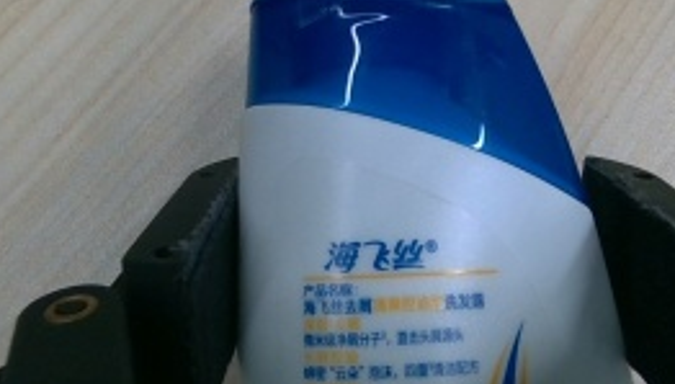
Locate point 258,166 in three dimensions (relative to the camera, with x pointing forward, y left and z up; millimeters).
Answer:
(73, 10, 3)

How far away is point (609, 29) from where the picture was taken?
0.367ft

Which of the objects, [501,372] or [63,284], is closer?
[501,372]

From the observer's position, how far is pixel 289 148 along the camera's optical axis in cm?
7.2

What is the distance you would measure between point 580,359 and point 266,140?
1.97 inches

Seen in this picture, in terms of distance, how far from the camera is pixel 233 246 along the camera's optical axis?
0.08m

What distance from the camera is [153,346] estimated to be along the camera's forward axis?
0.223 feet

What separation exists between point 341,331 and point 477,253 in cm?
2.1

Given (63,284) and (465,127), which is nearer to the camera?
(465,127)

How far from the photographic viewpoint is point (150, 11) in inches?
4.67

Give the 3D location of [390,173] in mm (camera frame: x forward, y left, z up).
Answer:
(75, -7, 2)

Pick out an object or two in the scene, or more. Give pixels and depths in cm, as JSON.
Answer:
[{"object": "bottle", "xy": [403, 277], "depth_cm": 7.3}]

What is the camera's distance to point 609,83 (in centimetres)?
11.0

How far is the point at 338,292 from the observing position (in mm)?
74

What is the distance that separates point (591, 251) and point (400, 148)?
0.094ft

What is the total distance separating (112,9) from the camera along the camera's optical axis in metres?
0.12
